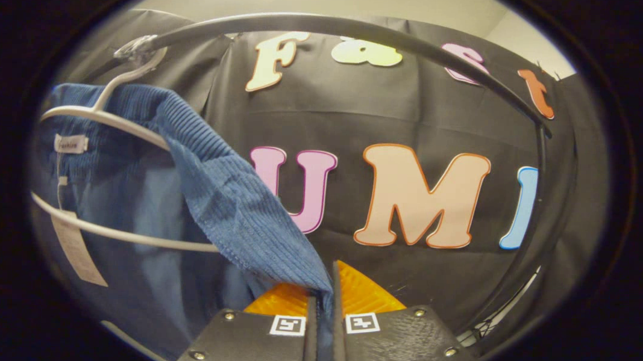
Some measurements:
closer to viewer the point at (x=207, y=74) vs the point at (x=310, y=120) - The point at (x=310, y=120).
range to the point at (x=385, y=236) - 45 cm.
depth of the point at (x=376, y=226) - 45 cm.
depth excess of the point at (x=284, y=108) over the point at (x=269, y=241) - 47 cm.
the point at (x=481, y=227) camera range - 38 cm.
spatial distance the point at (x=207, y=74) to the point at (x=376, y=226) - 100 cm.
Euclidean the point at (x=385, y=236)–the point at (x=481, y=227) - 28 cm.
